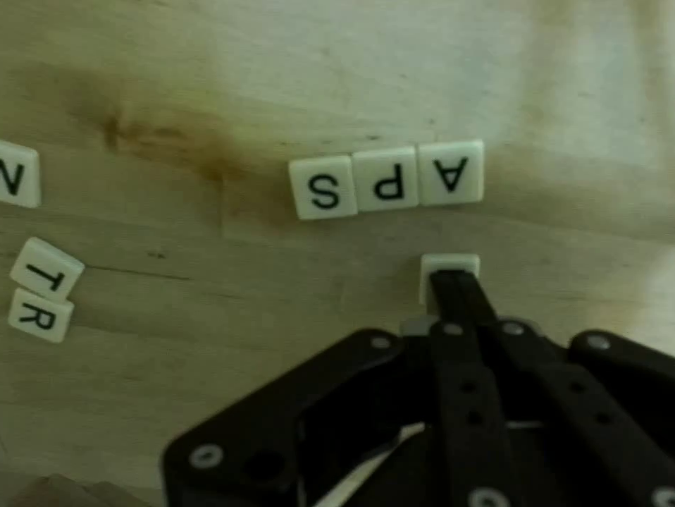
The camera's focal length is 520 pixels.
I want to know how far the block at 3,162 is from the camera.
Approximately 15 centimeters.
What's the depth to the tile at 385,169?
Approximately 15 centimeters.
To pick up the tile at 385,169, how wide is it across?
Approximately 2 centimeters.
